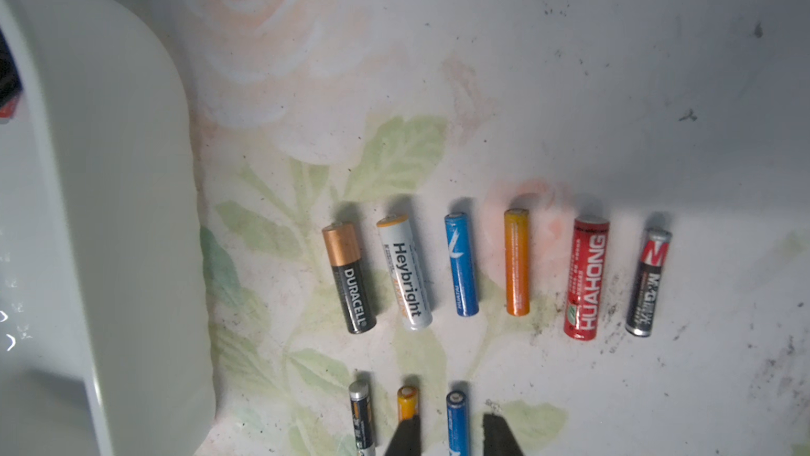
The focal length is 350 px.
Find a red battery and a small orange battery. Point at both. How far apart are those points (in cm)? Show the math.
Red battery: pixel (586, 272), depth ≈ 14.2 cm
Small orange battery: pixel (517, 217), depth ≈ 14.4 cm
Gap in the image plane ≈ 3.4 cm
Depth gap = 14.4 - 14.2 = 0.2 cm
Straight-line distance = √(gap in the image plane² + depth gap²) = √(3.4² + 0.2²) = 3.4 cm
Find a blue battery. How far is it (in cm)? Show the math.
Pixel: (457, 222)
Opposite edges: (455, 213), (467, 316)
Size in the image = √((467 - 455)² + (316 - 213)²) = 104 px
Actual size ≈ 4.4 cm
Depth = focal length · actual size / size in the image = 350 · 4.4 / 104 = 14.8 cm
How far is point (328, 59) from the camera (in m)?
0.149
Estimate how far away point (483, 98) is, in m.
0.143
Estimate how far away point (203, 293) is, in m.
0.181
